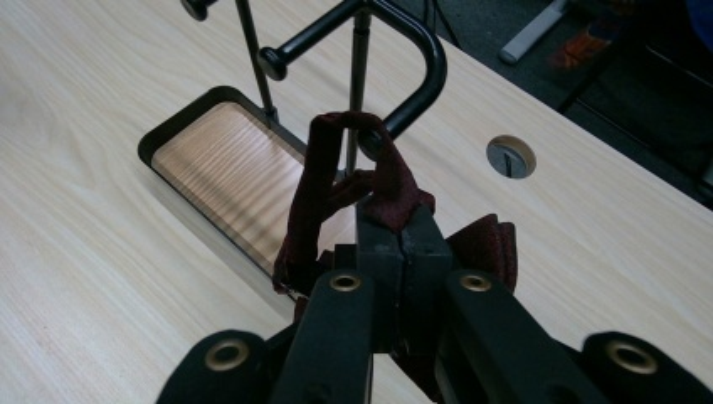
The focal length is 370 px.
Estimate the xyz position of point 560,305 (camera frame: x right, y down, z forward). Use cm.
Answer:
(16.7, 8.5, 29.6)

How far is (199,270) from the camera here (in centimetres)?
28.4

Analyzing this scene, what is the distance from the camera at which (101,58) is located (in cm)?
36.4

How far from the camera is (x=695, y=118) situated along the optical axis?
1.263m

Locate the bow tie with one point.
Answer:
(315, 194)

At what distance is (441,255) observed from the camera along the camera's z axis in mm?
78

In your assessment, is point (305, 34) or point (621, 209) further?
point (621, 209)

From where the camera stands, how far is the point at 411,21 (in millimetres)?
137

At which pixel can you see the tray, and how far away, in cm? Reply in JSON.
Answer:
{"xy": [158, 140], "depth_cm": 31.1}

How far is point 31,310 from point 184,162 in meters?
0.151

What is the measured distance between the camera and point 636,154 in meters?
1.171

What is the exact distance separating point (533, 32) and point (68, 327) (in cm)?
151.0

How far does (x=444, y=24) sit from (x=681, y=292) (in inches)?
48.73

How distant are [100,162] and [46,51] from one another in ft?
0.494

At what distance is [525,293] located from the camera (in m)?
0.298

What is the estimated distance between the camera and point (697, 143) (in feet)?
3.986

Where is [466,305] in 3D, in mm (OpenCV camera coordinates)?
(20, 18, 65)

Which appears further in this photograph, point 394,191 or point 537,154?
point 537,154

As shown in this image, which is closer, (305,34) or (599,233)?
(305,34)
